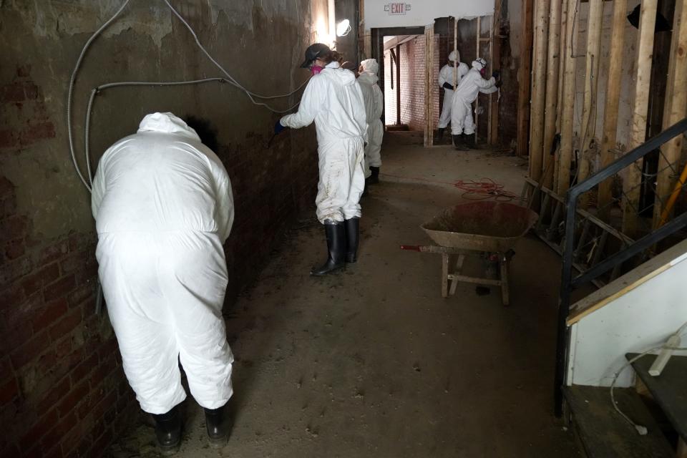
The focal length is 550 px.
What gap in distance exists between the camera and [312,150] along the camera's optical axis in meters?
6.89

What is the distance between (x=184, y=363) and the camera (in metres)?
2.42

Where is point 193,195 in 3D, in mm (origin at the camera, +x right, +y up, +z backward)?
(-609, 138, -2229)

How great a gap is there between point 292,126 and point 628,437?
3219 millimetres

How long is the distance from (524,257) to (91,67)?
12.6 ft

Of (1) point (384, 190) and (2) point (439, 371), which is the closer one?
(2) point (439, 371)

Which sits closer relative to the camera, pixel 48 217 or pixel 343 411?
pixel 48 217

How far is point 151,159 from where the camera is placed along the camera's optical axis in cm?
220

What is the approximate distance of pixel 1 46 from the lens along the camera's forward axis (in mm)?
1882

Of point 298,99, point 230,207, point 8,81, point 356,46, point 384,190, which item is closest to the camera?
point 8,81

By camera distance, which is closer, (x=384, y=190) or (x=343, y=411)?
(x=343, y=411)

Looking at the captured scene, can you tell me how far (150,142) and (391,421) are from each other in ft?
5.78

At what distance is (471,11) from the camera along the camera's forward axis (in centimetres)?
1023

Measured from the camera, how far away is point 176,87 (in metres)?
3.19

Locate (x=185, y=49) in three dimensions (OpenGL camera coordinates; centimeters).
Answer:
(-95, 108, -330)

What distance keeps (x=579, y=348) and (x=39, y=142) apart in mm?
2385

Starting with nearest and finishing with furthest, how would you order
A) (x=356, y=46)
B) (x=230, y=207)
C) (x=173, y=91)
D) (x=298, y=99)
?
1. (x=230, y=207)
2. (x=173, y=91)
3. (x=298, y=99)
4. (x=356, y=46)

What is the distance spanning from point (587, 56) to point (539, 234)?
5.69 ft

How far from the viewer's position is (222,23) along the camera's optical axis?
3857 millimetres

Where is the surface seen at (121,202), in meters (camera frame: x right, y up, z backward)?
(-0.87, 0.10, -2.14)

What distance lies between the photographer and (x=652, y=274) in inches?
87.7

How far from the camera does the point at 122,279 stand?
2180 millimetres

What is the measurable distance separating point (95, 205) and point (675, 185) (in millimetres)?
3523
